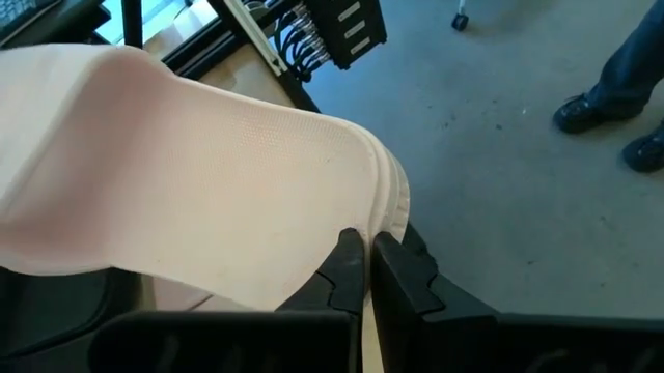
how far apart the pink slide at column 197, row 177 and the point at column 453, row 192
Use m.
1.119
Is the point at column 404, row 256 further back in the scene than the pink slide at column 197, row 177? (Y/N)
N
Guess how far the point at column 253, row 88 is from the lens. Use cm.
51.5
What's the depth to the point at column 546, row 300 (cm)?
98.5
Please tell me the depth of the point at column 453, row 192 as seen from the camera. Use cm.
117.7
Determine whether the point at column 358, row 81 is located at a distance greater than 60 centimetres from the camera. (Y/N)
Y
